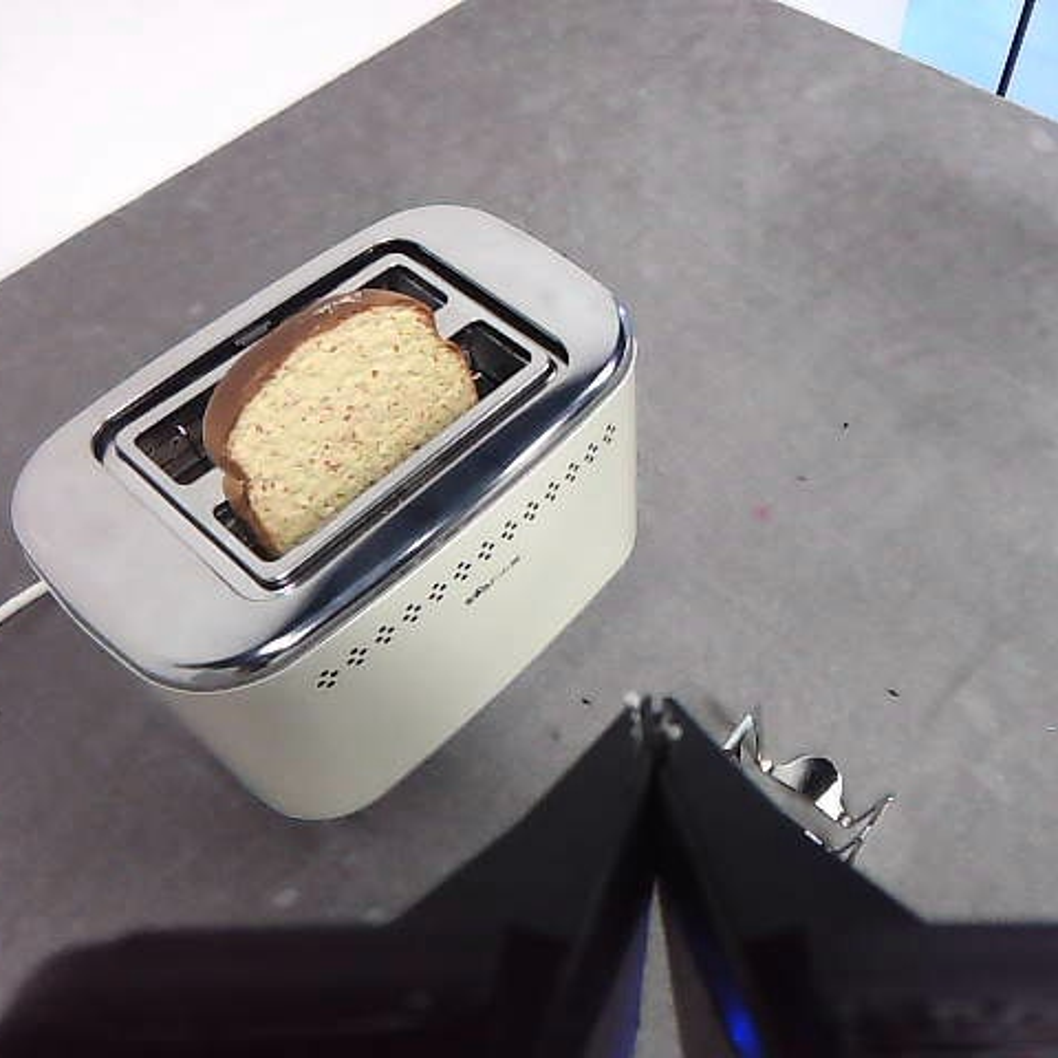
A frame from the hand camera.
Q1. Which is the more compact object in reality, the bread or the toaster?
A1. the bread

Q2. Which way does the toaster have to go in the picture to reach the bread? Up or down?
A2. up

